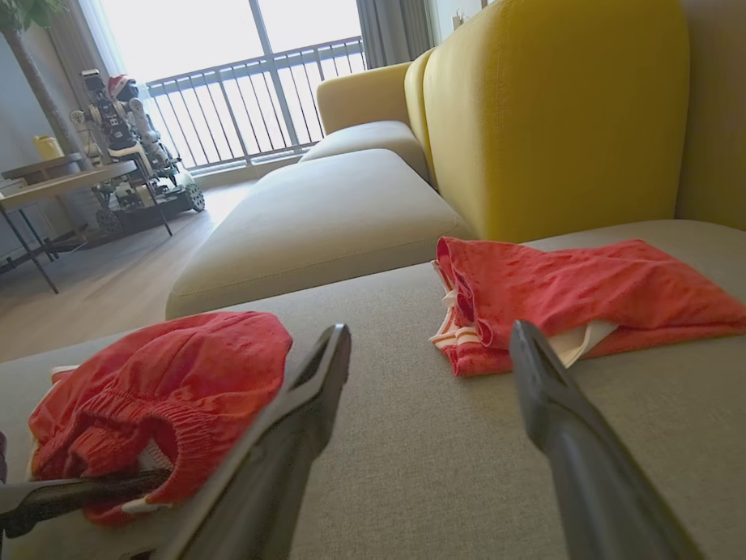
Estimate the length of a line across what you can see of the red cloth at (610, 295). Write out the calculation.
Physical size ≈ 20.3 cm
Endpoints: (451, 306), (720, 288)
Size in pixels = √((720 - 451)² + (306 - 288)²) = 270 px
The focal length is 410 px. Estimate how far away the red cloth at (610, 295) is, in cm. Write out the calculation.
Depth = focal length × physical size / size in pixels = 410 × 20.3 / 270 = 30.8 cm
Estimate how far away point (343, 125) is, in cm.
278.7
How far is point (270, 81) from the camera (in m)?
3.594
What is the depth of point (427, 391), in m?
0.279
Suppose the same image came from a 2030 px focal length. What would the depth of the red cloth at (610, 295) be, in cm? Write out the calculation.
Depth = focal length × physical size / size in pixels = 2030 × 20.3 / 270 = 152.6 cm
